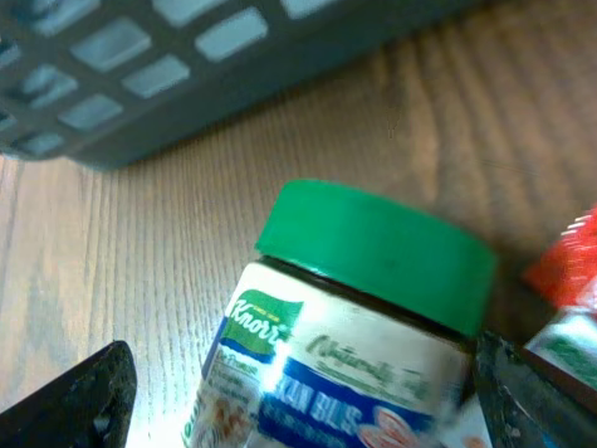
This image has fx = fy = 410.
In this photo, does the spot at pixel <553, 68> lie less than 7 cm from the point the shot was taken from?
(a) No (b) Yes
(a)
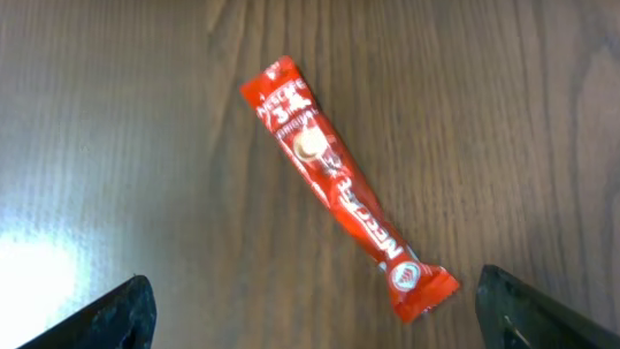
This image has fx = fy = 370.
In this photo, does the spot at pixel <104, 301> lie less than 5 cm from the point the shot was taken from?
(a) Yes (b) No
(b)
